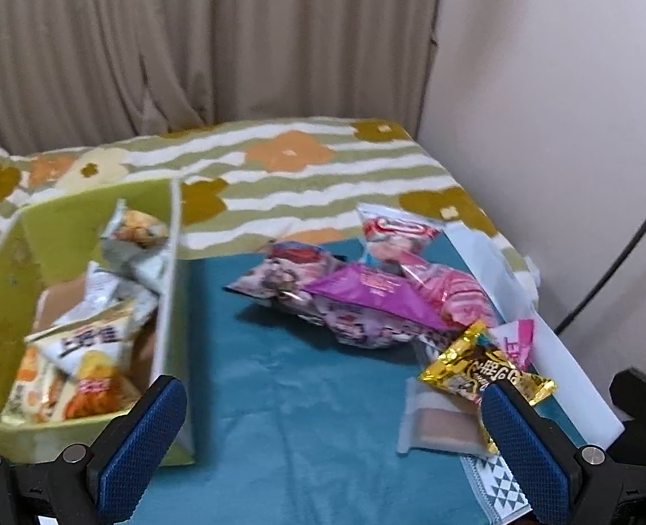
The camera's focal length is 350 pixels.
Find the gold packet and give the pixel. <489, 371>
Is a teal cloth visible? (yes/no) Yes
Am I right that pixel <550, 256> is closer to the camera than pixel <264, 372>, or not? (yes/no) No
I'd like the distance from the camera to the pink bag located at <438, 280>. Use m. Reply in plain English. 0.365 m from the camera.
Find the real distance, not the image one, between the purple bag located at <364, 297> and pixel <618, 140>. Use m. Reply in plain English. Approximately 0.750 m.
